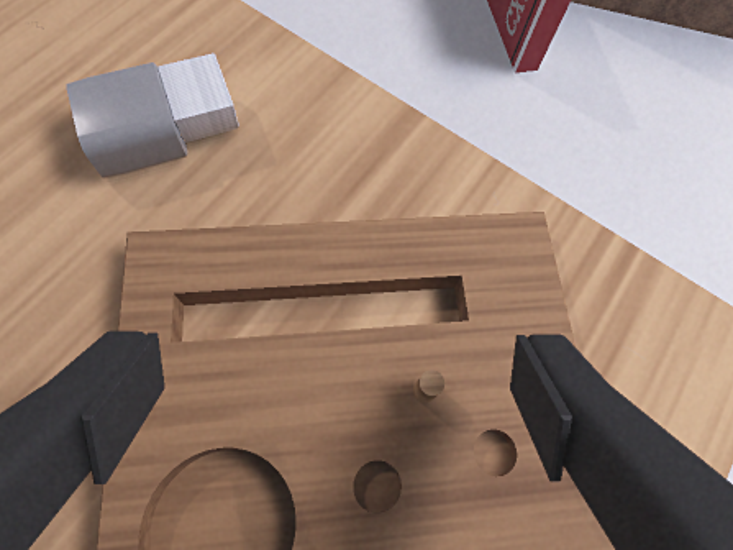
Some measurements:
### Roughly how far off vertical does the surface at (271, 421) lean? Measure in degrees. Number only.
90

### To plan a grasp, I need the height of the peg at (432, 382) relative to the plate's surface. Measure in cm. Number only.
1.2

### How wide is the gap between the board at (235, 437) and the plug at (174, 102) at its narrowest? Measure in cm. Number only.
2.3

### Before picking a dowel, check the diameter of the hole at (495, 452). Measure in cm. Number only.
1.1

